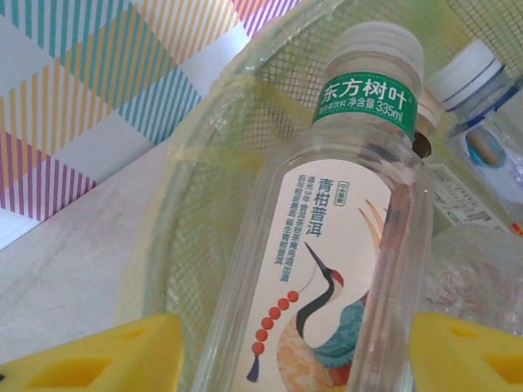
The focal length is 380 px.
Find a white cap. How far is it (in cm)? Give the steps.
Pixel: (469, 70)
Edges: (451, 60), (476, 89)
Size in pixels = √((476 − 451)² + (89 − 60)²) = 38 px
True size ≈ 1.8 cm
Depth = focal length × true size / size in pixels = 380 × 1.8 / 38 = 18.0 cm
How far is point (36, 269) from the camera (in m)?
0.46
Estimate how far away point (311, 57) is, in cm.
16.4
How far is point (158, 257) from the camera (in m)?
0.13
